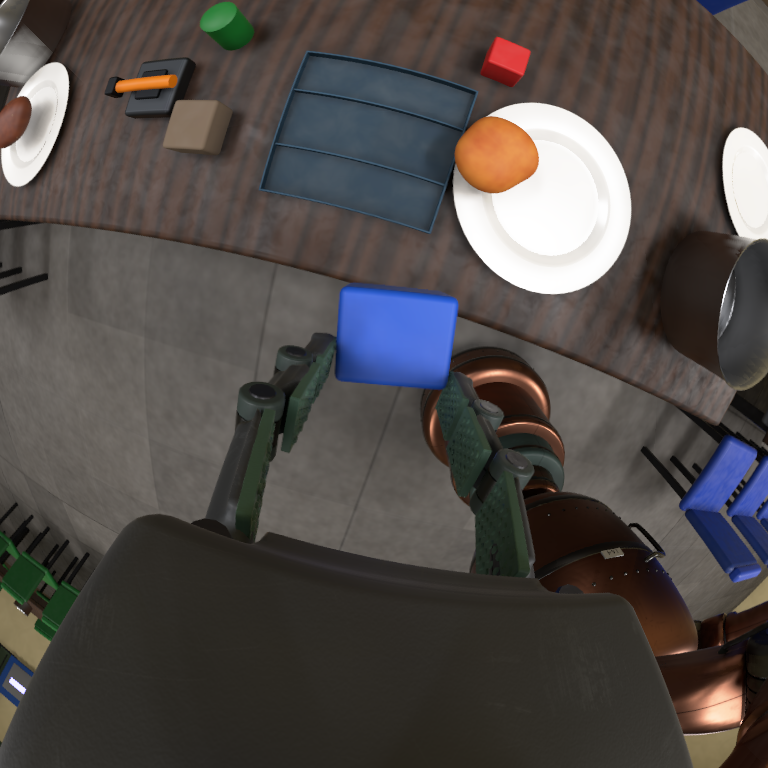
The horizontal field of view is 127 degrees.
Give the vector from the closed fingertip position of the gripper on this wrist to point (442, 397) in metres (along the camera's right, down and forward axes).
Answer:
(0.030, 0.005, 0.018)

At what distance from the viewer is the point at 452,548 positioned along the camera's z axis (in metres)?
1.840

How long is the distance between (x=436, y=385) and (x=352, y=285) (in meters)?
0.068

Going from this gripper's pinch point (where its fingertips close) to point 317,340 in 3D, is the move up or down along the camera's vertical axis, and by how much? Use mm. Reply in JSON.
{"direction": "up", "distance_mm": 24}

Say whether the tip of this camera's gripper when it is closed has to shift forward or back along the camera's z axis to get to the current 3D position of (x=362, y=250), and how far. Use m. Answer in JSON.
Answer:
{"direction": "forward", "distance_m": 0.277}

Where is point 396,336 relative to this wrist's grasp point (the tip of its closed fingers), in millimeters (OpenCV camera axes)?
(4, -26, 1)

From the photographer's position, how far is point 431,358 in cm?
17.5

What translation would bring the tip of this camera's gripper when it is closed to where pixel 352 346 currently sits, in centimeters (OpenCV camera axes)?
(-1.8, -2.2, 0.2)

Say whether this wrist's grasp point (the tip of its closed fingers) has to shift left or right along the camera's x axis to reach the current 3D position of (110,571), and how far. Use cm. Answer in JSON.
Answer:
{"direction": "left", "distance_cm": 3.6}

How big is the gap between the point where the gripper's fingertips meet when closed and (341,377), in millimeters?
26

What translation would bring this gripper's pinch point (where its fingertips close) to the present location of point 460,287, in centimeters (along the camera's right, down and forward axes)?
(10.5, -13.8, 29.5)

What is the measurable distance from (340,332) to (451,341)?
0.184 ft

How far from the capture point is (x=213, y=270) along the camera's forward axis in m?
1.223

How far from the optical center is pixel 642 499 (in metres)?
1.699

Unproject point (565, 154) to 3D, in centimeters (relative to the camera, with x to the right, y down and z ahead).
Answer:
(25.6, -32.3, 36.8)

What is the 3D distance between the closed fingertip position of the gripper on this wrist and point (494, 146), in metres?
0.313

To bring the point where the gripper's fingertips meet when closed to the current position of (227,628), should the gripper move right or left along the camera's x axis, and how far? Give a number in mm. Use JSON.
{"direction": "left", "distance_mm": 20}

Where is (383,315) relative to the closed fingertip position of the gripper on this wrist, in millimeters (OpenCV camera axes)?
(-2, -36, -3)

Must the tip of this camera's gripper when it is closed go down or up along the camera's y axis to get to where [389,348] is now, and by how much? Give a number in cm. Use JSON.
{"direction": "up", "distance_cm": 2.1}

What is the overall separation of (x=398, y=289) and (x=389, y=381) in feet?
0.156
